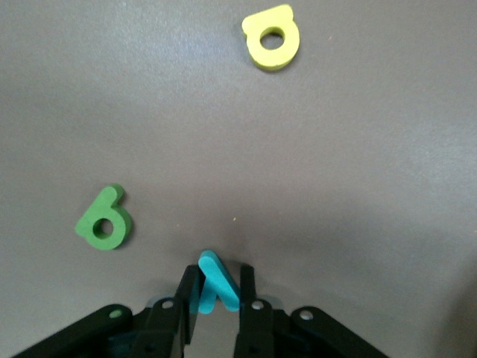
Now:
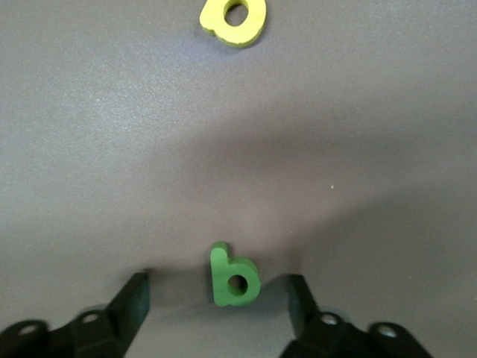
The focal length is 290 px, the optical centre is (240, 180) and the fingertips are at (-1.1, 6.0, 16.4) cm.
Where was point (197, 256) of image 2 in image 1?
[94, 183]
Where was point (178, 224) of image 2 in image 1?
[101, 146]
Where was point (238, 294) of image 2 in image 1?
[97, 236]
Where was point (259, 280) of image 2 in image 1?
[122, 239]
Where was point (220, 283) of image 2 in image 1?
[92, 215]
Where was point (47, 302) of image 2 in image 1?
out of view
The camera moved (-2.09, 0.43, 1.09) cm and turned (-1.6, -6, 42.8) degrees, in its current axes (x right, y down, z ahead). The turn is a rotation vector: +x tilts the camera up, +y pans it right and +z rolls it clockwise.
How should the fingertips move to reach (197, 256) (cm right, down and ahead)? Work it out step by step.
Same point in image 1: (94, 183)
Lens distortion: small
With the camera's turn undone = (94, 183) rotated by (1.6, 6, -42.8) degrees = (164, 259)
Parallax in x = 164 - 197 = -33 px
Pixels from centre = 164 - 240 = -76 px
Depth = (focal length * move right - pixels from centre * move ahead) / parallax = (290 * (-2.09) - (-76) * 1.09) / (-33) = (-606.1 - (-82.84)) / (-33) = -523.26 / (-33) = 15.9 cm
Right of the camera = (x - centre x) * depth / focal length = (197 - 240) * 15.9 / 290 = -2.4 cm
Down from the camera = (y - centre y) * depth / focal length = (256 - 180) * 15.9 / 290 = 4.2 cm
Offset = (right, down, depth) - fingertips = (-2.4, 4.2, 15.9) - (-1.1, 6.0, 16.4) = (-1.3, -1.8, -0.5) cm
Is that point where the fingertips would close? no
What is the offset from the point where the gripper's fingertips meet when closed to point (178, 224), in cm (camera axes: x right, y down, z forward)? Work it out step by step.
Same point in image 1: (101, 146)
Lens distortion: small
With the camera's turn undone = (101, 146) rotated by (1.6, 6, -42.8) degrees = (145, 229)
Parallax in x = 145 - 178 = -33 px
Pixels from centre = 145 - 240 = -95 px
Depth = (focal length * move right - pixels from centre * move ahead) / parallax = (290 * (-2.09) - (-95) * 1.09) / (-33) = (-606.1 - (-103.55)) / (-33) = -502.55 / (-33) = 15.2 cm
Right of the camera = (x - centre x) * depth / focal length = (178 - 240) * 15.2 / 290 = -3.2 cm
Down from the camera = (y - centre y) * depth / focal length = (224 - 180) * 15.2 / 290 = 2.3 cm
Offset = (right, down, depth) - fingertips = (-3.2, 2.3, 15.2) - (-1.1, 6.0, 16.4) = (-2.1, -3.7, -1.2) cm
Is that point where the fingertips would close? no
